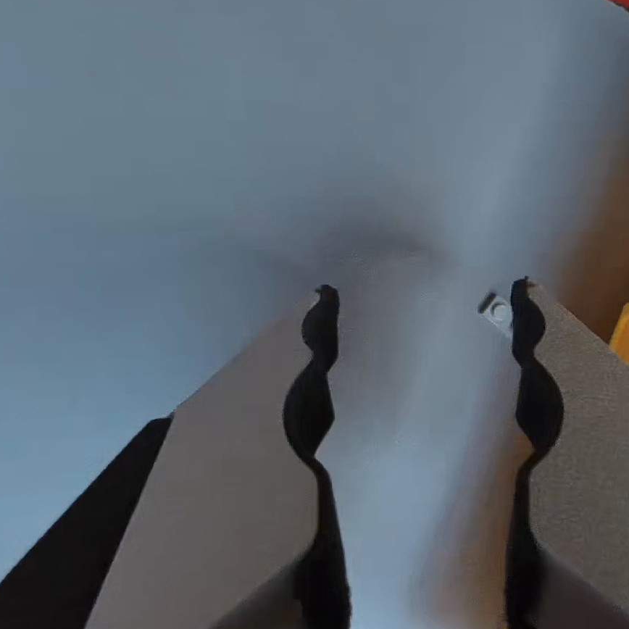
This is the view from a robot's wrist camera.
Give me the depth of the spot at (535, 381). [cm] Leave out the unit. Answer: 9.6
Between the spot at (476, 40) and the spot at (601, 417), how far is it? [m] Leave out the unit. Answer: 0.132
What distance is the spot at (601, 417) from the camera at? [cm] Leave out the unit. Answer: 8.4
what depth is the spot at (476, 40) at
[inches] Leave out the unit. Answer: 6.8
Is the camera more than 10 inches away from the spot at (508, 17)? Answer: no
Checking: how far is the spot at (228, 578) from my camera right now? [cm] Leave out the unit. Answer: 7.1
